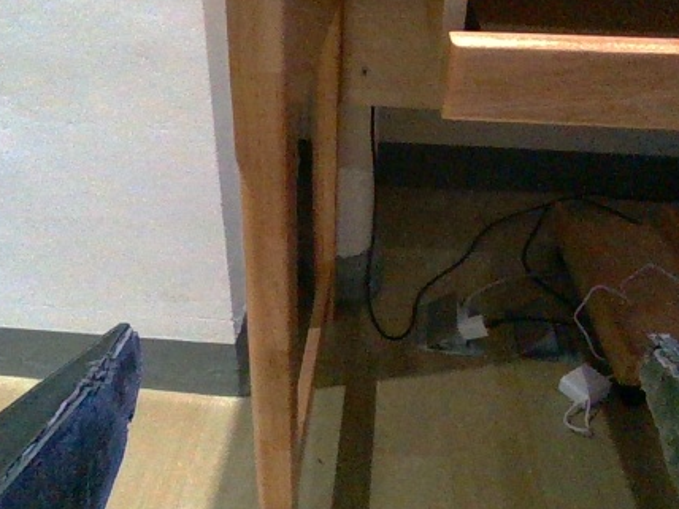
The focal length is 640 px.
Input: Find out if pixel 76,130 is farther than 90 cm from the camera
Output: no
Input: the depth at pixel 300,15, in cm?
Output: Somewhere near 45.1 cm.
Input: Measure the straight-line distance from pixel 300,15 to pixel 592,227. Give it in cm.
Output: It comes to 103.2 cm.
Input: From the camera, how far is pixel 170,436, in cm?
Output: I'd estimate 91.6 cm.
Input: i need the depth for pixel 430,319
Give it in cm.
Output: That's 113.7 cm.
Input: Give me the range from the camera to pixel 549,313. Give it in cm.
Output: I'd estimate 116.3 cm.
